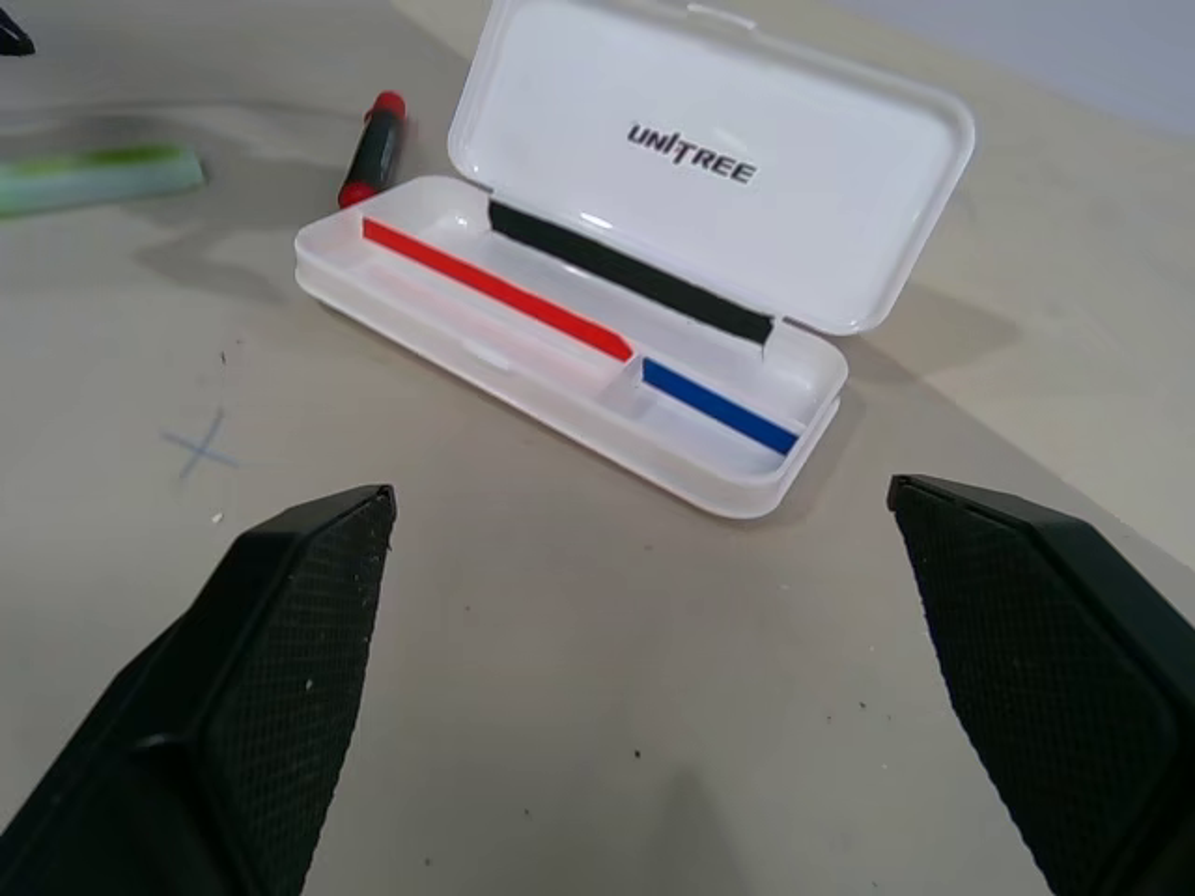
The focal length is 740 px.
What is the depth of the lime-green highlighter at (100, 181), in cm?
29.6
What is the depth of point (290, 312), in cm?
25.5
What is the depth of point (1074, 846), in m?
0.064
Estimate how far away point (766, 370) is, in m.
0.255
